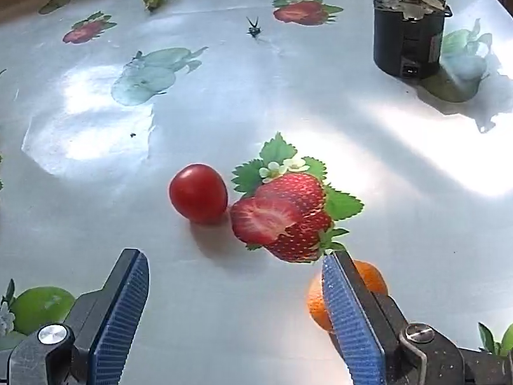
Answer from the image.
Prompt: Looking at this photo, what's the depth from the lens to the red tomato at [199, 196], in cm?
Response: Maybe 20.7cm.

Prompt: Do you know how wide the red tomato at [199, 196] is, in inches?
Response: I'd estimate 1.3in.

